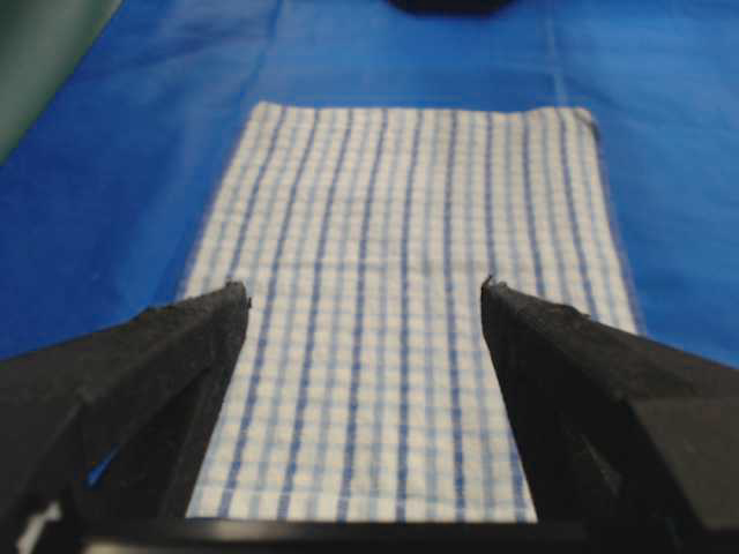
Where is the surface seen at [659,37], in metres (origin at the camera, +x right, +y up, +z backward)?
(0.275, 0.213, -0.664)

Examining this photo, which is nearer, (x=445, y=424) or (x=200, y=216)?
(x=445, y=424)

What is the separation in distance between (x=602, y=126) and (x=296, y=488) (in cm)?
37.2

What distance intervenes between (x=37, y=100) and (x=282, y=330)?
346 mm

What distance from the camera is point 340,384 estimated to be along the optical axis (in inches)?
15.12

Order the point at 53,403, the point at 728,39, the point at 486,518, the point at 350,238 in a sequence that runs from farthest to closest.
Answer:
the point at 728,39 → the point at 350,238 → the point at 486,518 → the point at 53,403

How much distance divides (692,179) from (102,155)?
428 millimetres

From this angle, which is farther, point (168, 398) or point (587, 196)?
point (587, 196)

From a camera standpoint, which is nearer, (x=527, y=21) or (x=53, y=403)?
(x=53, y=403)

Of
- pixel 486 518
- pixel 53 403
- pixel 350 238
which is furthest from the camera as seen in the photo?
pixel 350 238

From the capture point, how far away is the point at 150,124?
0.586 meters

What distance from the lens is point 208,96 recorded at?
614 mm

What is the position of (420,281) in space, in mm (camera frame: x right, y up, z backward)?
(38, -5, -440)

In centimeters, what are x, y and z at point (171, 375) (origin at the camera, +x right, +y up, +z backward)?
(-3.0, -1.7, -12.0)

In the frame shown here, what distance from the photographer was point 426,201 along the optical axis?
0.497 m

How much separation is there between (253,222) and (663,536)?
0.422 m

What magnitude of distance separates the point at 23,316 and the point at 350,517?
234mm

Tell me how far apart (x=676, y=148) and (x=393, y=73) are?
0.778 feet

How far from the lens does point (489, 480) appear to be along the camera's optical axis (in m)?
0.339

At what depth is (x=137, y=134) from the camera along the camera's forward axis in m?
0.575

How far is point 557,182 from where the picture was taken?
0.507m

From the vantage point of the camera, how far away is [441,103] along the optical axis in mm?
591

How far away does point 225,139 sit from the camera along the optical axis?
0.565 metres
